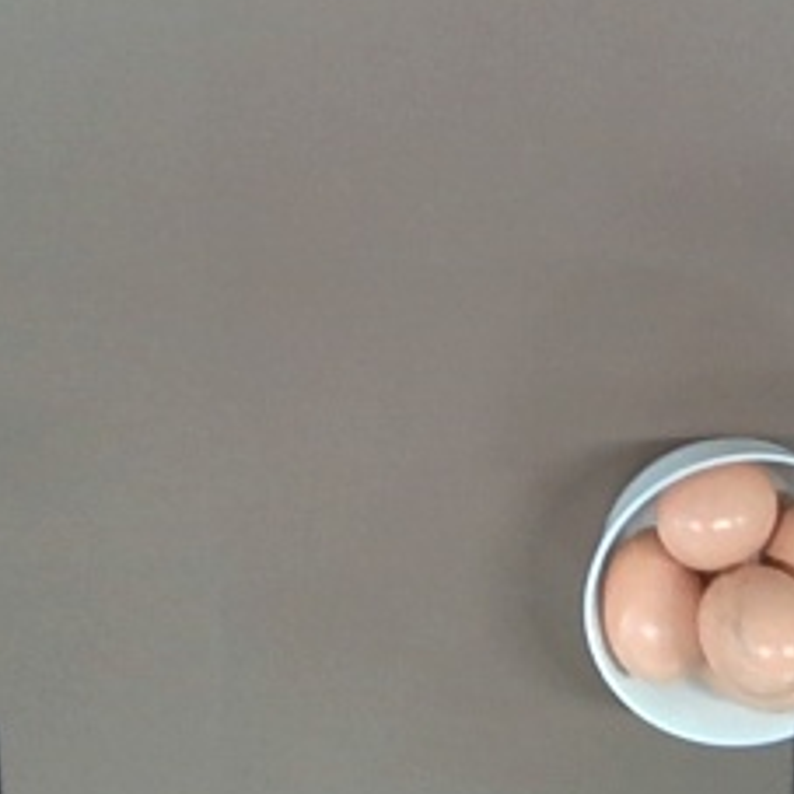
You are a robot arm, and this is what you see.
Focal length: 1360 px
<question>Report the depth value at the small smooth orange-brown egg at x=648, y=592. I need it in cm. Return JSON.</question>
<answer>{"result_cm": 48.8}</answer>
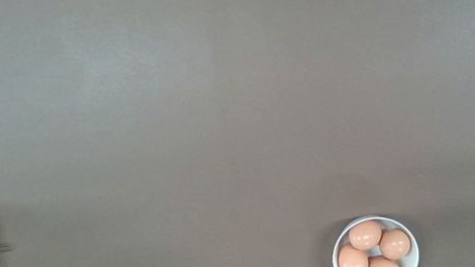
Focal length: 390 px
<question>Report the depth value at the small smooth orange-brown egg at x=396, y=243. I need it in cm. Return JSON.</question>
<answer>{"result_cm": 52.7}</answer>
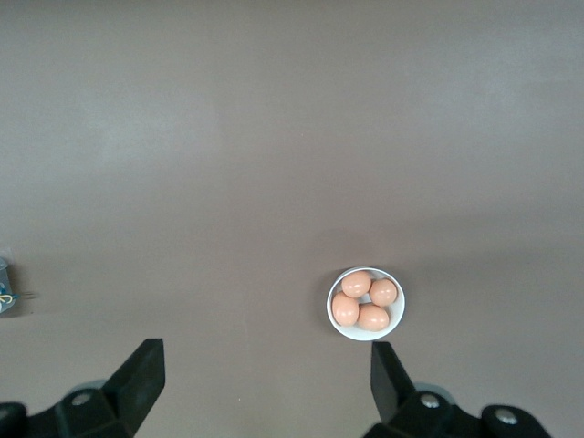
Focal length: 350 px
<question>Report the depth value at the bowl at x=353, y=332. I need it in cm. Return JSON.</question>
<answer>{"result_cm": 54.2}</answer>
